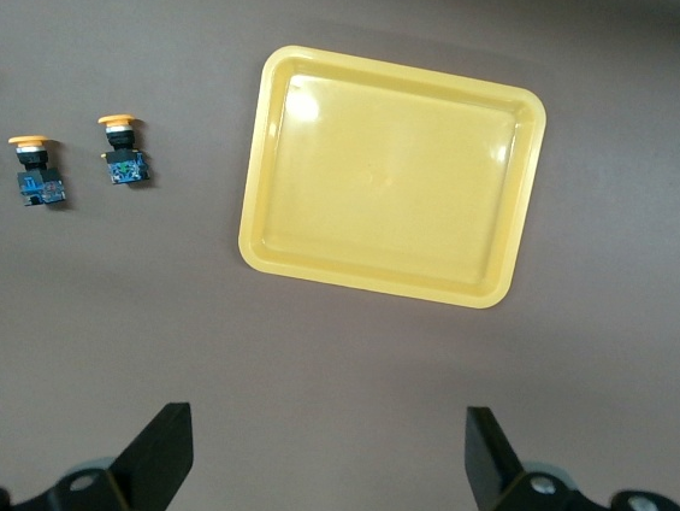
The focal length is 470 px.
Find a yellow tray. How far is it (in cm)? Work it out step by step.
Position in the image: (397, 71)
Edge pixels: (251, 154), (528, 203)
Span in the image = sqrt((528 - 251)**2 + (203 - 154)**2) = 281 px
True span ~ 33.3 cm
Depth = focal length * true span / span in the image = 470 * 33.3 / 281 = 55.7 cm
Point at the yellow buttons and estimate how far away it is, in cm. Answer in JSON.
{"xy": [36, 171], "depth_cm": 54.0}
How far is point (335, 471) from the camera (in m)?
0.62
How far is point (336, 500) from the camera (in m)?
0.63
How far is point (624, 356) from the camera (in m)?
0.61
